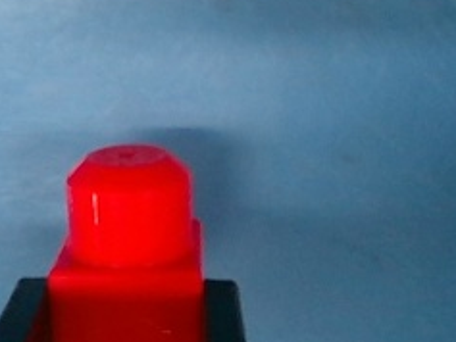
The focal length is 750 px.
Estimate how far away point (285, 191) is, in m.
0.187
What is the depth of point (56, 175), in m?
0.189
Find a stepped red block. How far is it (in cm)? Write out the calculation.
Location: (127, 323)
Edge pixels: (49, 296), (203, 291)
Apparent span = √((203 - 49)² + (296 - 291)²) = 154 px
Actual span ≈ 3.0 cm
Distance = focal length · actual span / apparent span = 750 · 3.0 / 154 = 14.6 cm
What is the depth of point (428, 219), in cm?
18.7
